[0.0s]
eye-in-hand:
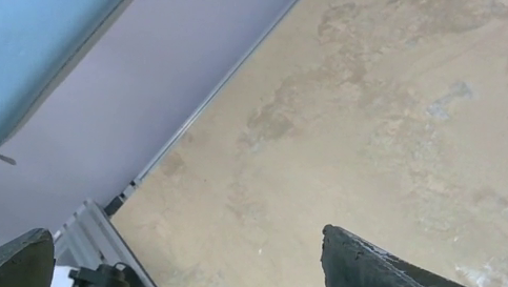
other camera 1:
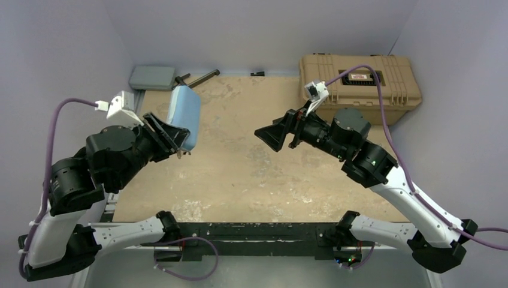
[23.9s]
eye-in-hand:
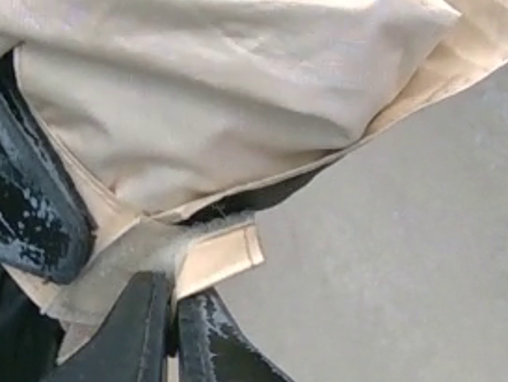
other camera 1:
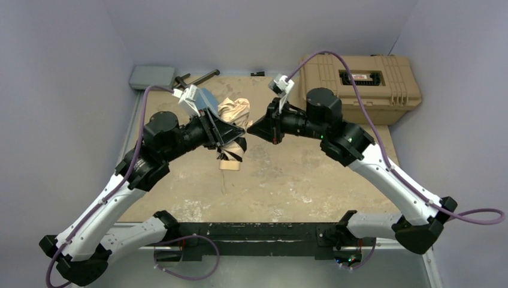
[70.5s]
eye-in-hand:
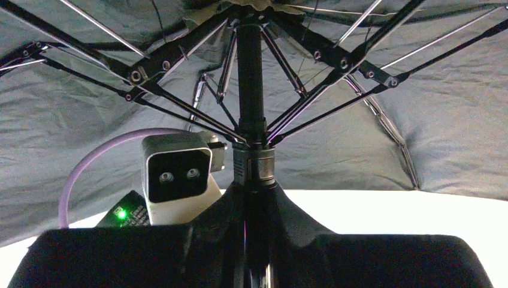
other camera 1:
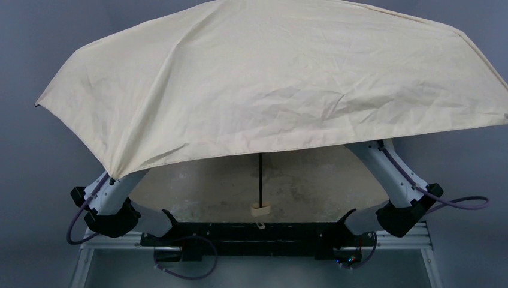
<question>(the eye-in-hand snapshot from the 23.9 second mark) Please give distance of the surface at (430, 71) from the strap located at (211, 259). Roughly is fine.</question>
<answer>5 cm</answer>
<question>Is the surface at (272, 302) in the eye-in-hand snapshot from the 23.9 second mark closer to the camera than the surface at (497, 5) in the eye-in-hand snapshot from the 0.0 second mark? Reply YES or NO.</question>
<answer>YES</answer>
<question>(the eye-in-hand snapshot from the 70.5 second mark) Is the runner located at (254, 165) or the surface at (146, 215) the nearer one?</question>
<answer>the runner located at (254, 165)</answer>
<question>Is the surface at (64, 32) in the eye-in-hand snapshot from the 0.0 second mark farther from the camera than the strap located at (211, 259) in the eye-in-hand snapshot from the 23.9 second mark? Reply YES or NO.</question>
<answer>YES</answer>
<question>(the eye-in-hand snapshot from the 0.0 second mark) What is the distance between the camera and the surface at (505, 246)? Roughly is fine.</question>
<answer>48 cm</answer>
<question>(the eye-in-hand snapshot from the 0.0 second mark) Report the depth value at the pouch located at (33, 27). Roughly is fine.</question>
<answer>27 cm</answer>
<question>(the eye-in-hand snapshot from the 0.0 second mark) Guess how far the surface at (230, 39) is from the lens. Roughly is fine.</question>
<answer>88 cm</answer>
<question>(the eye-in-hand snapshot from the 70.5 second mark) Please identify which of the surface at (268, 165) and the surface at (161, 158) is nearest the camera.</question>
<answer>the surface at (268, 165)</answer>
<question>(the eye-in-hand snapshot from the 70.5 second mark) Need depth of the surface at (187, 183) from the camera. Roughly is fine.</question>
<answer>18 cm</answer>
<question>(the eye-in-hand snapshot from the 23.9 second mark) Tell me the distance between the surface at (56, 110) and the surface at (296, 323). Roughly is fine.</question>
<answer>41 cm</answer>
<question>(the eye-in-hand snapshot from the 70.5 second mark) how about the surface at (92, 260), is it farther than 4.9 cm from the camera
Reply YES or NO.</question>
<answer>NO</answer>
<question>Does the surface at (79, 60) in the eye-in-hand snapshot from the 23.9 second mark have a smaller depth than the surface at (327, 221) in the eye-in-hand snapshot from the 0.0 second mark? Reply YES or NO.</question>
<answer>YES</answer>
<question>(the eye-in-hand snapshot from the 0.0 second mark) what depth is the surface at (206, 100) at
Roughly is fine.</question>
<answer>84 cm</answer>
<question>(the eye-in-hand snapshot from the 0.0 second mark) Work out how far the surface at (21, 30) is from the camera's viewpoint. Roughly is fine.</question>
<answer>26 cm</answer>
